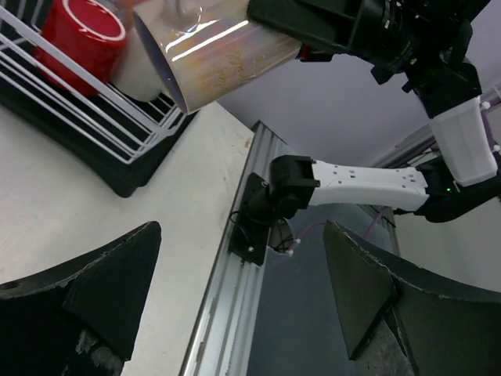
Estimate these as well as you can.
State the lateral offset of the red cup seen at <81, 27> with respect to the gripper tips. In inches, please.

7.2 inches left.

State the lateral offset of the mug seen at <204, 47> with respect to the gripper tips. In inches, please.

1.1 inches left.

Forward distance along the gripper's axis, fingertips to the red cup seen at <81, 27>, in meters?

0.278 meters.

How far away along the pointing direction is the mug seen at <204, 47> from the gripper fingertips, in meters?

0.139 meters.

